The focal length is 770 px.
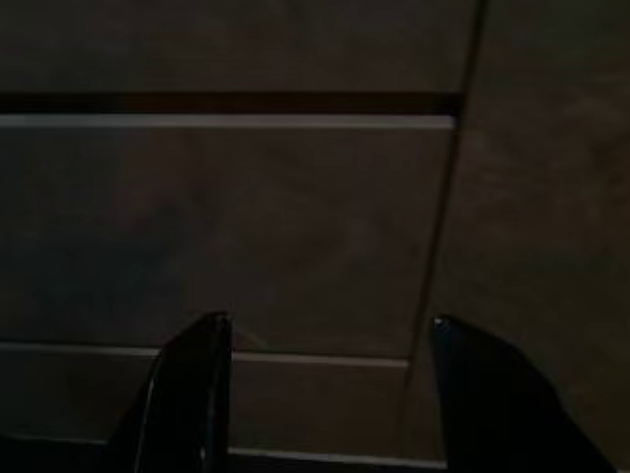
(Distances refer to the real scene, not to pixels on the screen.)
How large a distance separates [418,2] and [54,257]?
25.0cm

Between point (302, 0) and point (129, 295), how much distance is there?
0.235 metres

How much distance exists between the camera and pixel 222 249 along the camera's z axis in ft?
1.323

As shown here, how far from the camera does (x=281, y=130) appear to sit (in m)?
0.327

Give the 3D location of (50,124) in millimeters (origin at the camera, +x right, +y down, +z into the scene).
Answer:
(-114, -49, 329)

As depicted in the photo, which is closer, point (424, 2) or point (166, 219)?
point (424, 2)

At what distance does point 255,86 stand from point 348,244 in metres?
0.115

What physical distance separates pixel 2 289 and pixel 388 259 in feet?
0.750

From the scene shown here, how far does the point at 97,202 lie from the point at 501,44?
20.4 cm

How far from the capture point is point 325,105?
31.5 cm

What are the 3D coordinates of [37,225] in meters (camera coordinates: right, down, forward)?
(-0.143, -0.006, 0.393)

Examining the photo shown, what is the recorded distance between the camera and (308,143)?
0.333m

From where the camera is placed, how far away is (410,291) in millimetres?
425

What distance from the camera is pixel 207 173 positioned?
0.355 meters

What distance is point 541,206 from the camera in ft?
1.165

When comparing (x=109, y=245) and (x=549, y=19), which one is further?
(x=109, y=245)

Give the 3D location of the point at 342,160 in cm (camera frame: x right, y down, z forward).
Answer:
(1.2, -3.3, 34.1)

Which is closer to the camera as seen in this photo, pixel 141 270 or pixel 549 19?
pixel 549 19

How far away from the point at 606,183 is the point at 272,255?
0.163 m

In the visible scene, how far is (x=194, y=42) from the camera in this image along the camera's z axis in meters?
0.287

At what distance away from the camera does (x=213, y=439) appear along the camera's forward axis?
81 millimetres
